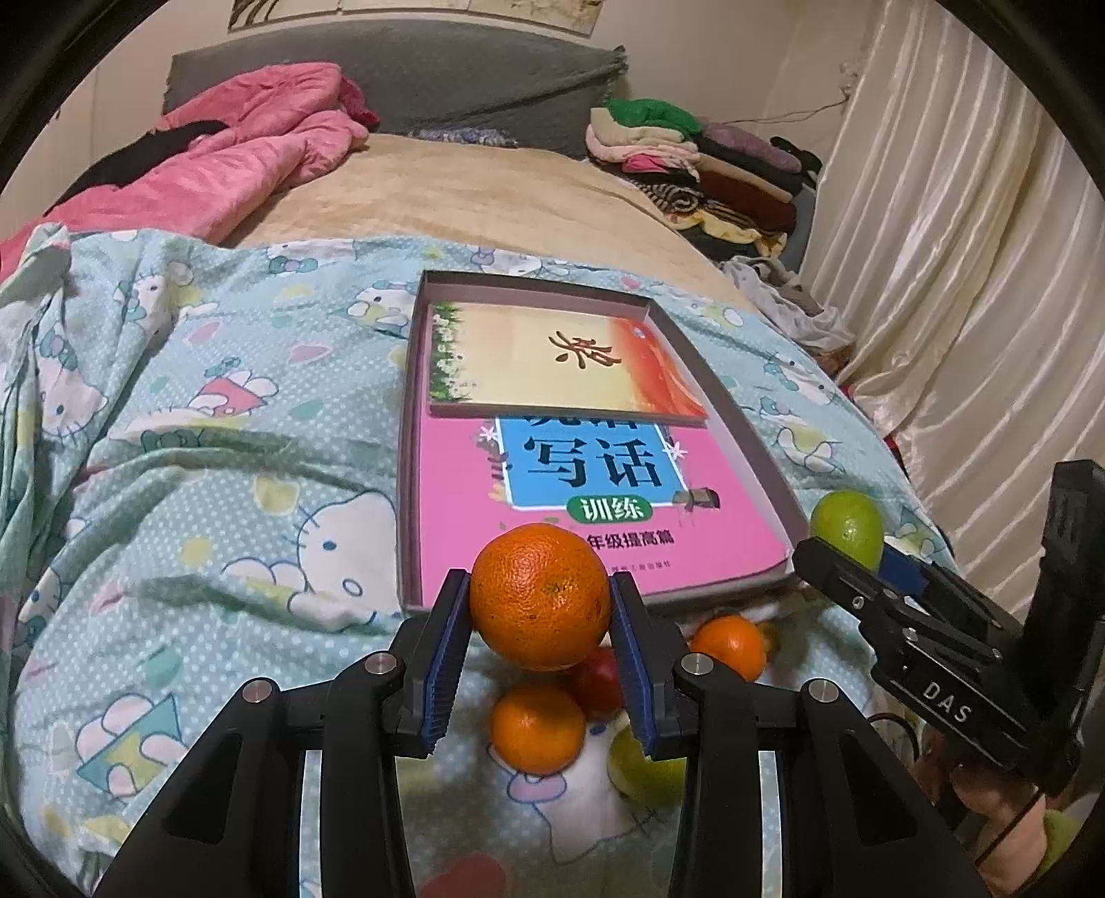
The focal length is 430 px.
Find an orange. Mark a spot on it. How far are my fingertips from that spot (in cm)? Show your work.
Where the fingertips would meet: pixel (543, 584), depth ≈ 13.1 cm
Orange: pixel (539, 590), depth ≈ 9.9 cm
Forward = object depth - fingertip depth = 9.9 - 13.1 = -3.2 cm
Right of the fingertips ≈ -0.1 cm
Down from the fingertips ≈ -0.7 cm
Total distance = sqrt(forward^2 + right^2 + down^2) = sqrt((-3.2)^2 + (-0.1)^2 + (-0.7)^2) = 3.3 cm
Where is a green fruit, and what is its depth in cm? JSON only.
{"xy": [846, 519], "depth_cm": 15.2}
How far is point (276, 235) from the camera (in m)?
0.412
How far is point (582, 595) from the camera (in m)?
0.101
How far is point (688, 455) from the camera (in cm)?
28.6
